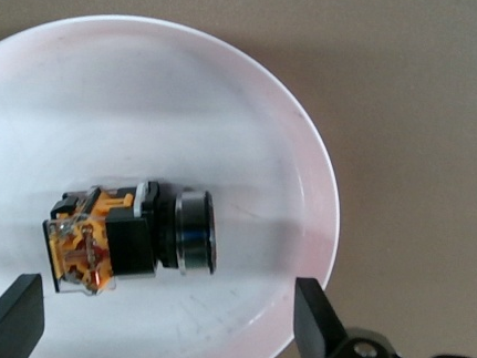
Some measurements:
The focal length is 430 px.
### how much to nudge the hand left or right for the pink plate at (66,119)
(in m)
0.045m to the left

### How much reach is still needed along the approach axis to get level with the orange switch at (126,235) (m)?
0.007m

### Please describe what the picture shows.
The picture shows a black and orange electrical component with a cylindrical end lying in a pale pinkish-white round dish on a brown surface, with two dark gripper fingers visible at the bottom.

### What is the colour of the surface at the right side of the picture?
The surface at the right side is brown.

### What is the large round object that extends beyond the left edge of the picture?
It is a shallow, pale dish resembling a plate.

